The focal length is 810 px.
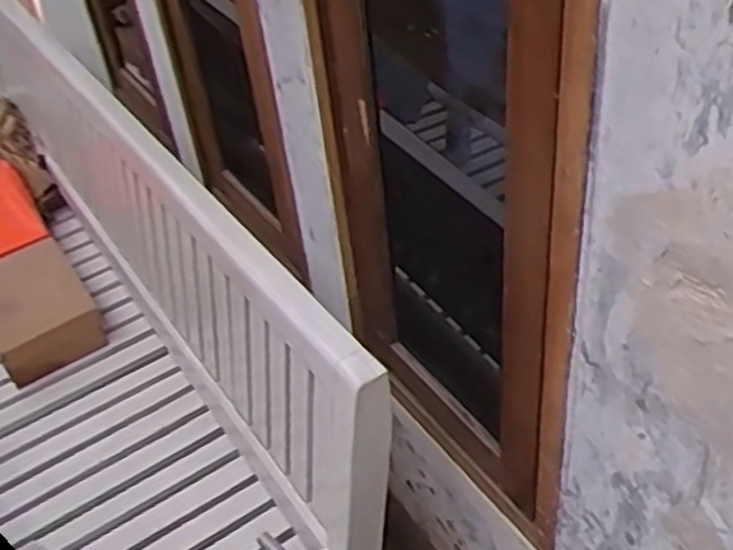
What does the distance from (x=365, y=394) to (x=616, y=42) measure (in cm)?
50.6

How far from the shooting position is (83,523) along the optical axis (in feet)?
4.709

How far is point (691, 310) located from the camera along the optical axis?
0.641 m

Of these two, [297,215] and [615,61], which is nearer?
[615,61]

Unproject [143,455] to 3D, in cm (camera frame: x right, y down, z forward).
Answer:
(-41.7, 33.7, 154.1)

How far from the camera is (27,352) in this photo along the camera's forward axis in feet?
5.568

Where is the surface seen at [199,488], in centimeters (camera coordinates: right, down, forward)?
(-29.6, 37.7, 145.3)

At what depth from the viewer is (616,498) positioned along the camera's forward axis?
0.869 metres

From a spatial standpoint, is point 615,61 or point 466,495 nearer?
point 615,61

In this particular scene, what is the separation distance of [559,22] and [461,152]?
174.9 centimetres

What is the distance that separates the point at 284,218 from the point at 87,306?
53.7cm

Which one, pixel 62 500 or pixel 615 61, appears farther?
pixel 62 500

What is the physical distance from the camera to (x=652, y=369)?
2.364ft

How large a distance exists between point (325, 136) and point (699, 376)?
0.651m

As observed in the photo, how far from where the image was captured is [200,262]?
4.668 feet

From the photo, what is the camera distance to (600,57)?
2.001 feet

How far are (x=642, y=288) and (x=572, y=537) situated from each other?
0.447m

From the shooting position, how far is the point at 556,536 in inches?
40.36

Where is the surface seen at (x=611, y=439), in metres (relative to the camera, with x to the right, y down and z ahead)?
(0.251, 0.169, 0.822)

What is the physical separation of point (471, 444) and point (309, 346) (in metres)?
0.288

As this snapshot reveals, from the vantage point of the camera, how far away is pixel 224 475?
147.4 cm

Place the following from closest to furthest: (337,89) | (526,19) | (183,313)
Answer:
(526,19) < (337,89) < (183,313)

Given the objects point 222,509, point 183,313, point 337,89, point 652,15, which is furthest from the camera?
point 183,313
